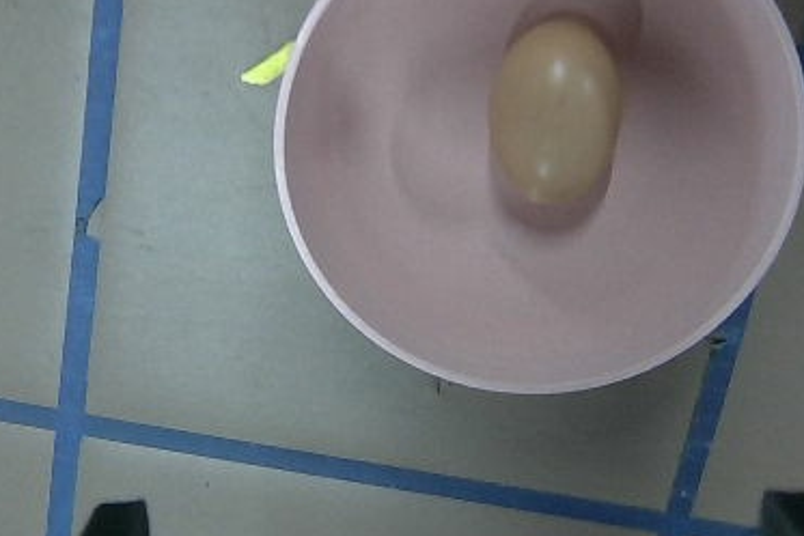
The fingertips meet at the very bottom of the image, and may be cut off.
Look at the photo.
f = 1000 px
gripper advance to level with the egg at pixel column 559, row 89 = 16.0 cm
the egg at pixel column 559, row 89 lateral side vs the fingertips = Right
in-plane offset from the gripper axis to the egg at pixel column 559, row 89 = Right: 4.5 cm, then up: 6.4 cm
